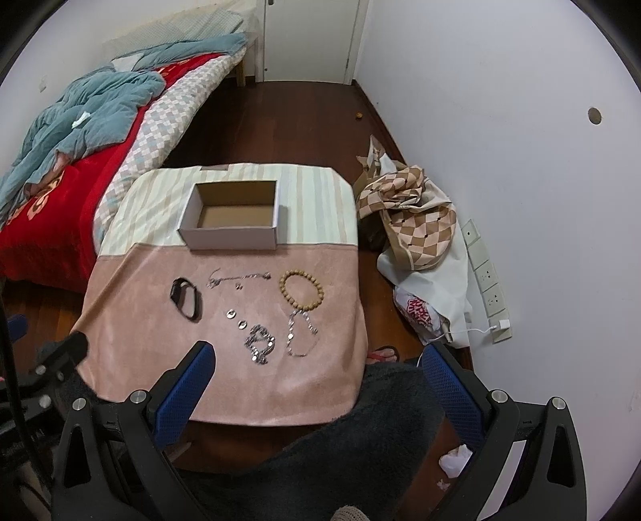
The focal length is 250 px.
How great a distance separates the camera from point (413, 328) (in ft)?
2.862

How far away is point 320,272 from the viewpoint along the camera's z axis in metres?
0.450

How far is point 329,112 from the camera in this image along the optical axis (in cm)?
157.3

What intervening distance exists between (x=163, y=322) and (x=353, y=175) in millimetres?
1169

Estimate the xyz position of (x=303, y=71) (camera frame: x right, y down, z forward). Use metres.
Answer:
(-0.149, -1.912, 1.777)

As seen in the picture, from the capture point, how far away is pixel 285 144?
132.6 centimetres

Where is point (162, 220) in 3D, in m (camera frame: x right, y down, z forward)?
(-0.334, -0.111, 0.446)

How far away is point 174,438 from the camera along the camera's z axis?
6.1 centimetres

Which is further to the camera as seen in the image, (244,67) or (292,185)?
(244,67)

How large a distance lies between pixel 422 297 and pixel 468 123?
683 millimetres

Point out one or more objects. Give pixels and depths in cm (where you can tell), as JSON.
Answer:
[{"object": "chains", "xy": [299, 333]}, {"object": "small rings", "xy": [231, 314]}, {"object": "floor", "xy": [281, 120], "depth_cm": 145.5}, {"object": "black band", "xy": [185, 303]}, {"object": "table", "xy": [224, 385], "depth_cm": 34.1}, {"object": "box", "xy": [228, 237], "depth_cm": 41.2}]

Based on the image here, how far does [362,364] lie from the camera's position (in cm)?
40.7

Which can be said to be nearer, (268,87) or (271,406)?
(271,406)

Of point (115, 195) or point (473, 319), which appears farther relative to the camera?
point (473, 319)

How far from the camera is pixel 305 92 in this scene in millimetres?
1733

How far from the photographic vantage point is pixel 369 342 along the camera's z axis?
0.838 m

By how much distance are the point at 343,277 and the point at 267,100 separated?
73.20 inches

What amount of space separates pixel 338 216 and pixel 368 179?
1.646ft
